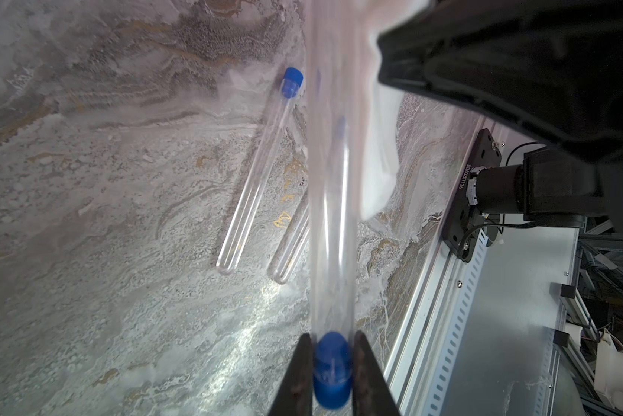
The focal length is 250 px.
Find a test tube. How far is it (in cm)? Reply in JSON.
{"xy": [280, 105], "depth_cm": 21.3}
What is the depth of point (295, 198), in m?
0.22
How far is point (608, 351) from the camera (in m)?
0.71
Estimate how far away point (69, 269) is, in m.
0.14
